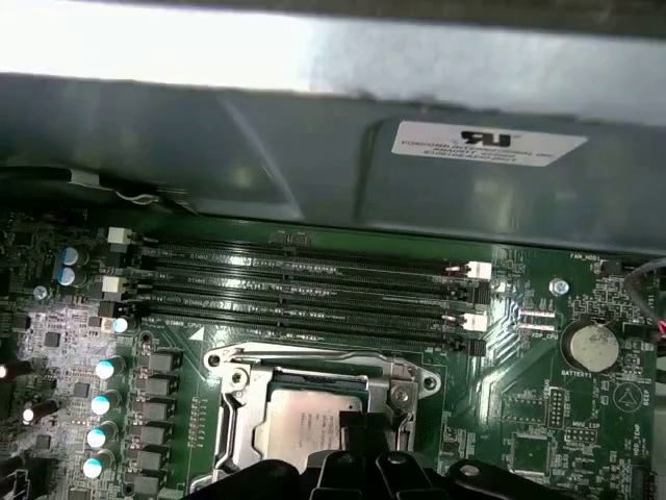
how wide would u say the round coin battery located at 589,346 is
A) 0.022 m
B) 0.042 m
A)
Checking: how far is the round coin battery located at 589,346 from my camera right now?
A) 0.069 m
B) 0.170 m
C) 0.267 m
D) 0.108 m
B)
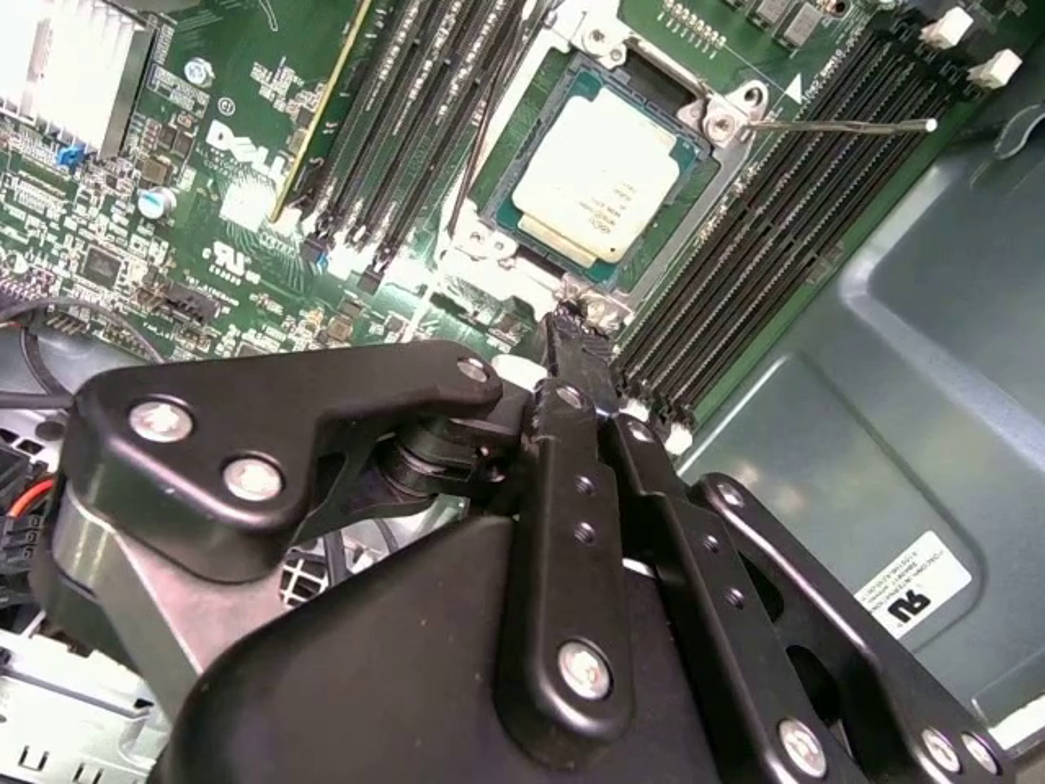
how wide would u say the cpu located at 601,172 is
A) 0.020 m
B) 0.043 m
B)
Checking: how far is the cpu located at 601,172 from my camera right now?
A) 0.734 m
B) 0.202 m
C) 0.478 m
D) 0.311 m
B)
